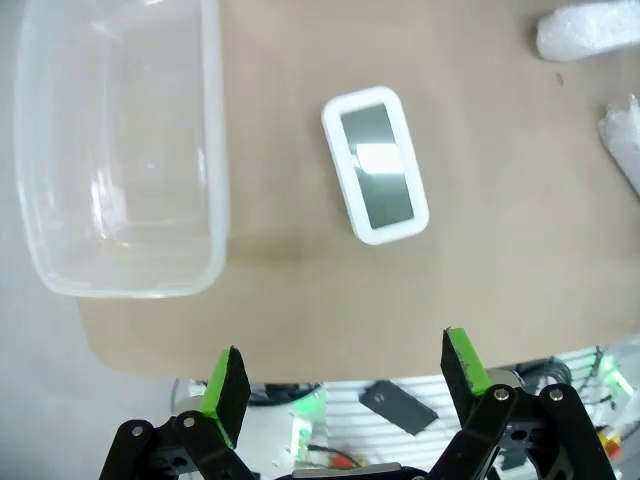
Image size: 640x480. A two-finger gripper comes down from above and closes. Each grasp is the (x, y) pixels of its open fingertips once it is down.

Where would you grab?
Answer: [[327, 178], [417, 153]]

